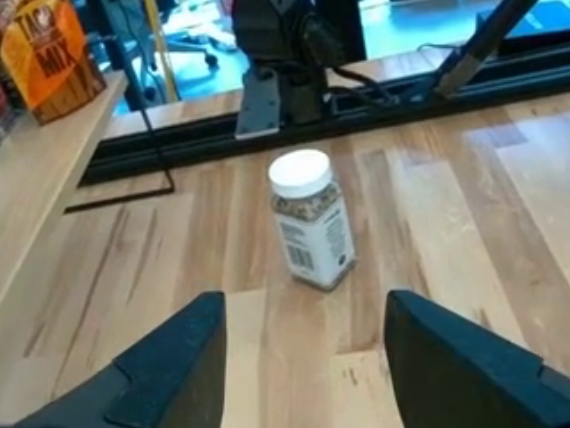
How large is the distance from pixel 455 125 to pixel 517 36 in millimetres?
156

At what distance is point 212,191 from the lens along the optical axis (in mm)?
627

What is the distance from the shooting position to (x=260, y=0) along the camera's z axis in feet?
1.82

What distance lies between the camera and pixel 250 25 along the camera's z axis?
0.57 metres

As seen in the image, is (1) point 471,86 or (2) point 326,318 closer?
(2) point 326,318

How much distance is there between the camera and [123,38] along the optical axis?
2095 millimetres

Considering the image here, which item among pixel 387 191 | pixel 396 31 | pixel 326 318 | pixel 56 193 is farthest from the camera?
pixel 396 31

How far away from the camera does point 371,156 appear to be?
615 mm

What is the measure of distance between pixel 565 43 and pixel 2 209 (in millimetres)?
623

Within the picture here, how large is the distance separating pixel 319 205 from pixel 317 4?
0.71 metres

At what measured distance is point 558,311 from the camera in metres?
0.41

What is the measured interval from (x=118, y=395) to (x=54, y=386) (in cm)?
43.1

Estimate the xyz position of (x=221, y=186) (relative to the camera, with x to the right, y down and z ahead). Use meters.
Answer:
(-0.071, -0.030, 0.633)

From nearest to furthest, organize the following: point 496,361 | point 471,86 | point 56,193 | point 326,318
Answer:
point 496,361
point 56,193
point 326,318
point 471,86

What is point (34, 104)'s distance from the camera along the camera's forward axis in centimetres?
47.9

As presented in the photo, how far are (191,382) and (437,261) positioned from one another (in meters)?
0.42

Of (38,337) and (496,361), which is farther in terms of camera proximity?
(38,337)

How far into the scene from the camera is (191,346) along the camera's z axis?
8.0 cm

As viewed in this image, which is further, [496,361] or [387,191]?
[387,191]

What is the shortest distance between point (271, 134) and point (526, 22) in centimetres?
34.1

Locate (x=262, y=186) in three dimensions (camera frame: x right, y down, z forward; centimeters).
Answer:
(-2.5, -2.9, 61.5)

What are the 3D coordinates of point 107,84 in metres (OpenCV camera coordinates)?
(-0.166, -0.120, 0.530)

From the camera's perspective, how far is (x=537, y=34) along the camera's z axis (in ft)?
2.25
